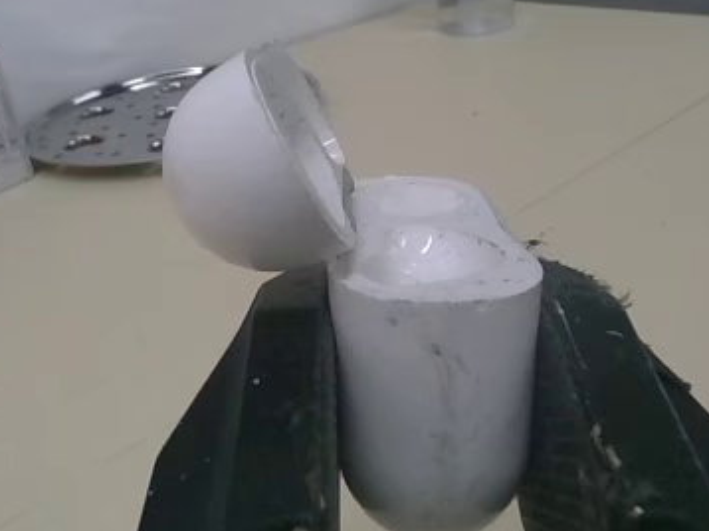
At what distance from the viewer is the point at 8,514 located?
26.8 centimetres

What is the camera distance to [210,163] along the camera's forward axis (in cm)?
7.4

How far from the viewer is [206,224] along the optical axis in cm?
7.8

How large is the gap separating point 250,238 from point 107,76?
661mm

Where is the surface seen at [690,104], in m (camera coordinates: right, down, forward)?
(0.228, -0.110, 0.518)

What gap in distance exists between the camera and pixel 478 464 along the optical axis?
0.245ft

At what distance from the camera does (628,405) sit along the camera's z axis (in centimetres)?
6.5

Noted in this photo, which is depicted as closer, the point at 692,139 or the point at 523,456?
the point at 523,456

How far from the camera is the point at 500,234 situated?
80mm

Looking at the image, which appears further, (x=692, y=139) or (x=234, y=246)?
(x=692, y=139)

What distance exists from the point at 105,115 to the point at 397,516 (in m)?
0.605

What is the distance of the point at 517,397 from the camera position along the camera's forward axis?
75mm

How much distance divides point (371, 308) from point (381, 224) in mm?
12

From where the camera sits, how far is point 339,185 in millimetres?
82

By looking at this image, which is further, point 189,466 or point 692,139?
point 692,139

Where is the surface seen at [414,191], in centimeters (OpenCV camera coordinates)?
(0.7, -0.8, 8.7)

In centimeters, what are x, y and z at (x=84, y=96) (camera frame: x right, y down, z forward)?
(-23.5, -14.7, 66.0)

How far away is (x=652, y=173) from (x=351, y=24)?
1.576 ft

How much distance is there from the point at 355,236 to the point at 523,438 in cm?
2.6

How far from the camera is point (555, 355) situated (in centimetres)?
7.2

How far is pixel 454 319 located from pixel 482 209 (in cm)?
2.0
